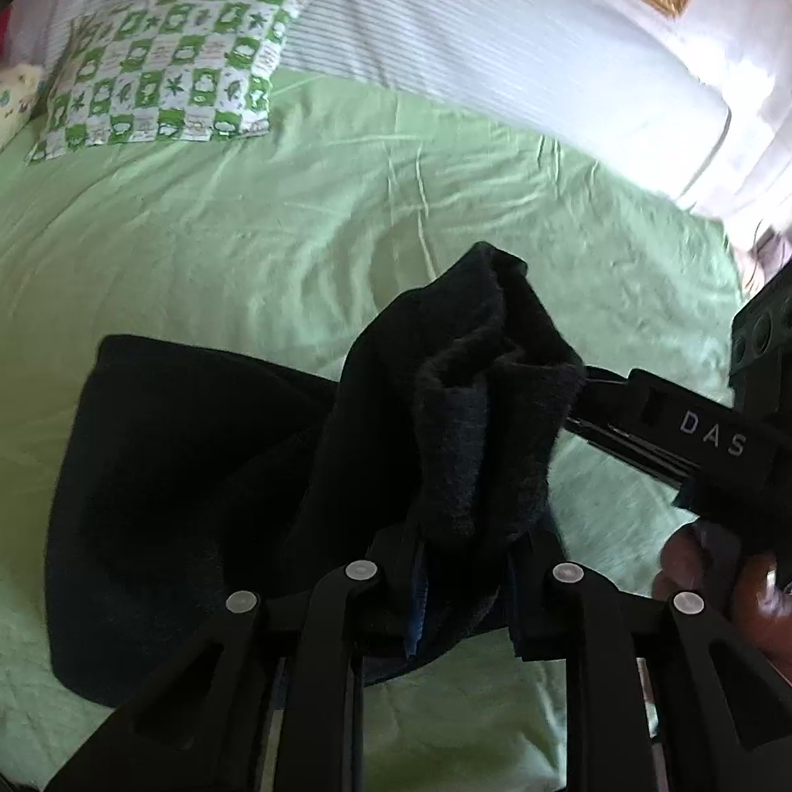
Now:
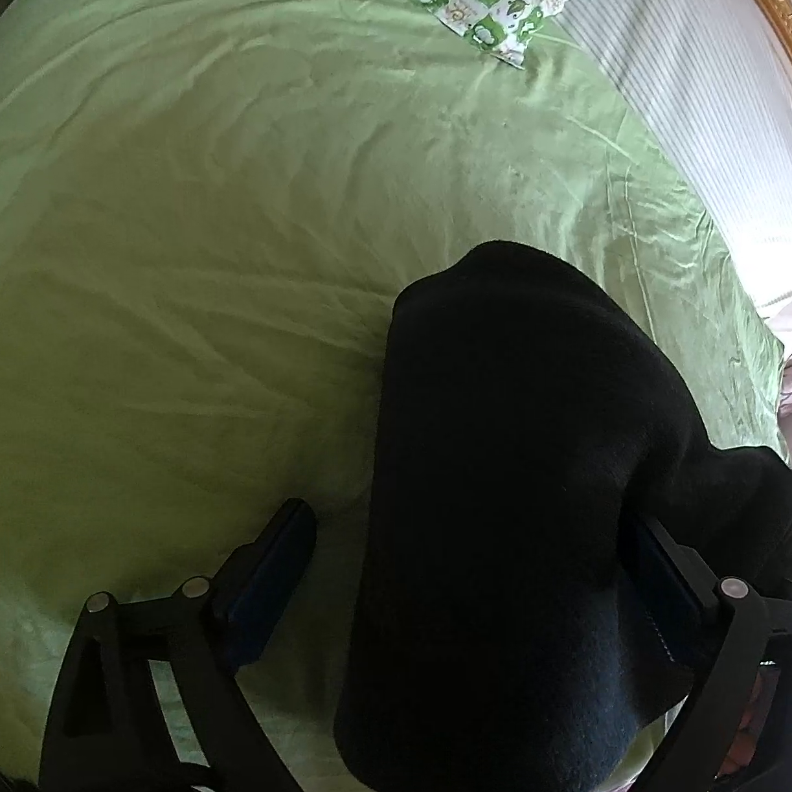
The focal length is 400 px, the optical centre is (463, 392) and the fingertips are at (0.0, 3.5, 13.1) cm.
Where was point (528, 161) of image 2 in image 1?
[263, 215]
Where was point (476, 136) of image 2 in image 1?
[200, 229]
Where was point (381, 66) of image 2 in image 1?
[123, 223]
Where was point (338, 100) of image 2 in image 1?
[90, 275]
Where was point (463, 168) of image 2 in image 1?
[182, 265]
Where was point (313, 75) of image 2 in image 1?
[76, 265]
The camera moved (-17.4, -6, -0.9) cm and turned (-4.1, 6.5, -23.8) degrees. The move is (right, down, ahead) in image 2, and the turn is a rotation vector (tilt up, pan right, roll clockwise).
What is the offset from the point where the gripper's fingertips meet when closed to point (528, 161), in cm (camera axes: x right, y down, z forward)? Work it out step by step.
In image 1: (263, 215)
Lens distortion: too large to triangulate
Depth by eye ≈ 27.0 cm
Right of the camera ≈ 5.0 cm
Down from the camera ≈ -17.9 cm
From the fingertips = (right, down, depth) − fingertips = (5.0, -17.9, 27.0) − (0.0, 3.5, 13.1) = (5.0, -21.4, 13.9) cm
Between the fingers? no
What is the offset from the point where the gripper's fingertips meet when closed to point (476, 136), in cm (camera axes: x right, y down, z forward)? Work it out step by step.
In image 1: (200, 229)
Lens distortion: too large to triangulate
Depth by eye ≈ 23.0 cm
Right of the camera ≈ 0.8 cm
Down from the camera ≈ -17.3 cm
From the fingertips = (right, down, depth) − fingertips = (0.8, -17.3, 23.0) − (0.0, 3.5, 13.1) = (0.8, -20.8, 9.9) cm
Between the fingers? no
